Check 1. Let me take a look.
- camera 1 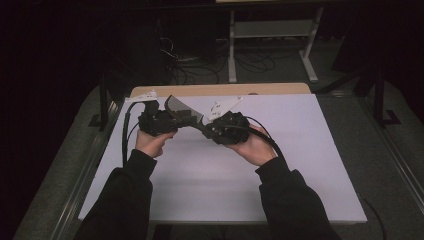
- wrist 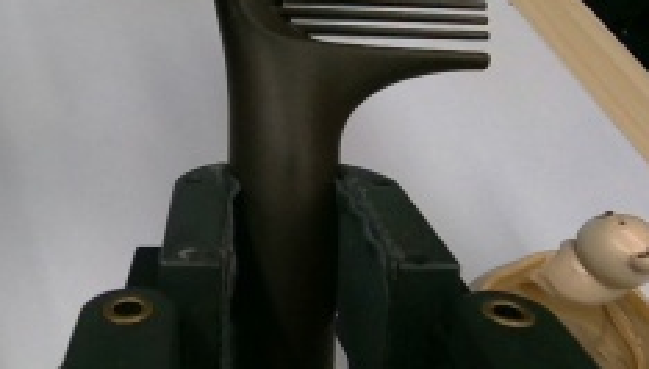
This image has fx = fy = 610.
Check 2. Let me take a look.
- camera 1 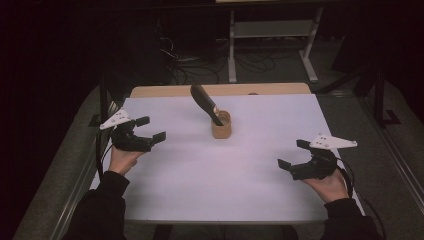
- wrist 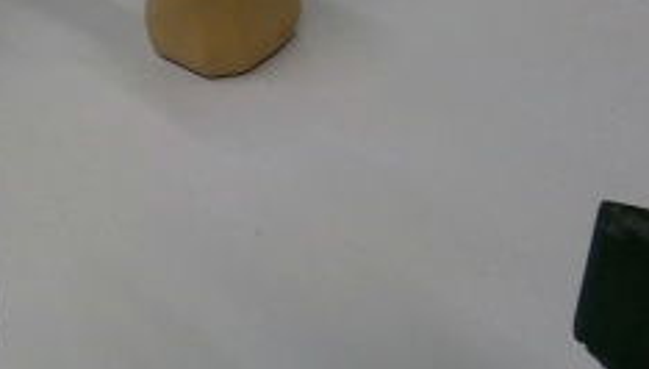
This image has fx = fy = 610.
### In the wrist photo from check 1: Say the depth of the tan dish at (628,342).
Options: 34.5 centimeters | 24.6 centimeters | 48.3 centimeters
24.6 centimeters

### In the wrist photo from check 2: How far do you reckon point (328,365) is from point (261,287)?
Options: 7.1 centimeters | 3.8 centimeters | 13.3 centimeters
3.8 centimeters

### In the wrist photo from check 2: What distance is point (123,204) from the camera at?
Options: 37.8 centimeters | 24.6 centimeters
24.6 centimeters

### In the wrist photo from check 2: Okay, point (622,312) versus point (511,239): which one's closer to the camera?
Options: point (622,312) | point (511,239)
point (622,312)

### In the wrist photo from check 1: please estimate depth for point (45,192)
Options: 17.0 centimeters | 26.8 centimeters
26.8 centimeters

